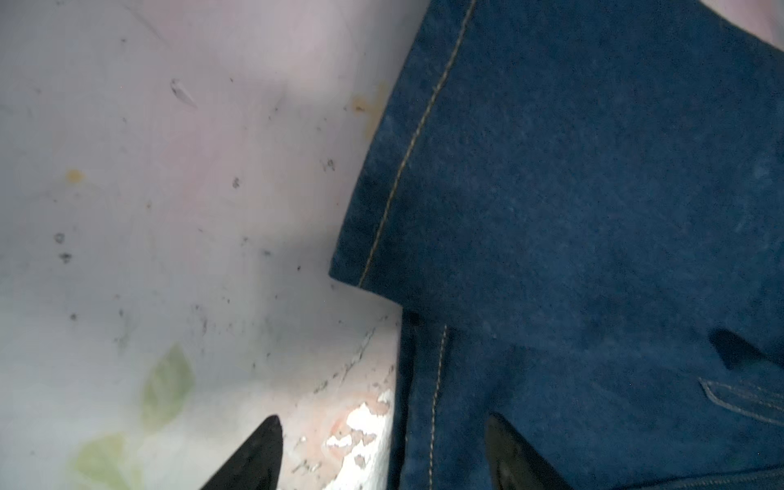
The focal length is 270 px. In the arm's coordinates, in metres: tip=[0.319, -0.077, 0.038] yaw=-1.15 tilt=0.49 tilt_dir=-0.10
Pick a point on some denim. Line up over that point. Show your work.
Denim: at (564, 217)
Going straight down, the gripper lands at: (361, 384)
Offset right in the image ≈ 0.079 m
Offset up in the image ≈ 0.069 m
Image right, in the arm's axes = (cos(yaw), sin(yaw)) = (cos(-1.15), sin(-1.15)) = (0.408, -0.913)
Image up, in the arm's axes = (-sin(yaw), cos(yaw)) = (0.913, 0.408)
Move = offset right × image right + offset up × image up = 0.079 × (0.408, -0.913) + 0.069 × (0.913, 0.408) = (0.095, -0.044) m
New position = tip + move = (0.319, -0.077) + (0.095, -0.044) = (0.414, -0.121) m
Length of the move = √(0.095² + (-0.044)²) = 0.105 m
Lined up already (within 0.02 m)? 0.105 ≥ 0.02, so no
